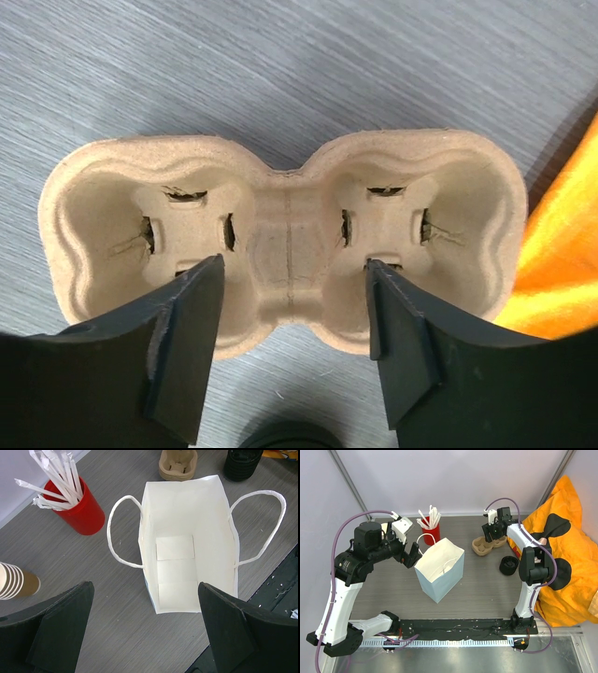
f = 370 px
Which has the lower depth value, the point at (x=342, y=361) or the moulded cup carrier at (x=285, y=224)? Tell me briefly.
Should be the moulded cup carrier at (x=285, y=224).
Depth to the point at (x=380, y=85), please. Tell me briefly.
I'd say 213 millimetres.
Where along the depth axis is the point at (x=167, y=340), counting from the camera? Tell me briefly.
Depth: 89 millimetres.
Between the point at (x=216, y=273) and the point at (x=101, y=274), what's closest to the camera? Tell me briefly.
the point at (x=216, y=273)
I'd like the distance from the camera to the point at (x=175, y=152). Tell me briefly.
The camera is 150 millimetres from the point at (x=175, y=152).
